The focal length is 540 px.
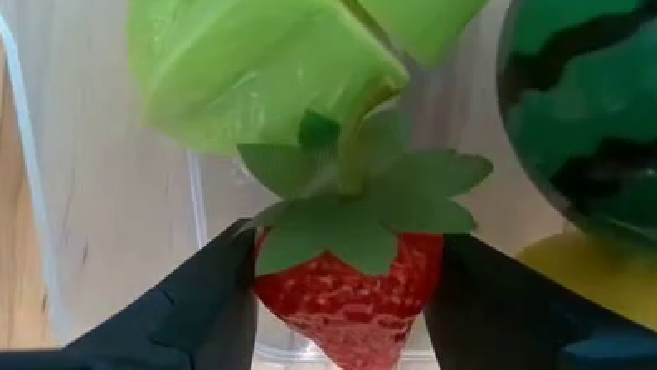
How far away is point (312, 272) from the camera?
85 mm

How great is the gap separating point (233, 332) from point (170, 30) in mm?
49

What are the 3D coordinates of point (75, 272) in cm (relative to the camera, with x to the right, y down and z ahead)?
(-6.4, 2.2, 13.2)

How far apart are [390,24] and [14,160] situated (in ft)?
0.33

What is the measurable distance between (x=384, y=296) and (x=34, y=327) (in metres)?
0.10

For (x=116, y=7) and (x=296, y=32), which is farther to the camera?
(x=116, y=7)

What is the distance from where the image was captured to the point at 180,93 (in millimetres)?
90

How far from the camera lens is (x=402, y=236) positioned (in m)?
0.09

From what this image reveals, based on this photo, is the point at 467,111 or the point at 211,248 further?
the point at 467,111

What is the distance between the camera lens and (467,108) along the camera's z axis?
129 millimetres

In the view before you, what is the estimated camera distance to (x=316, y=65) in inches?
3.37

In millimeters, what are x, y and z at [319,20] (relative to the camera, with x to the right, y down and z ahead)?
(-1, -25, 81)

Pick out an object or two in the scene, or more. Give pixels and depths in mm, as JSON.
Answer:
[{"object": "strawberry", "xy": [347, 289], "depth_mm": 84}]

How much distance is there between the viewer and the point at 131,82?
126mm

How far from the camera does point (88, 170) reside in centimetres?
12.9

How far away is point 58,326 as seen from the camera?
134mm

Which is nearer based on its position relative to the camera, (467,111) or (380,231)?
(380,231)

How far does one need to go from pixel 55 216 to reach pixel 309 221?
7.6 cm
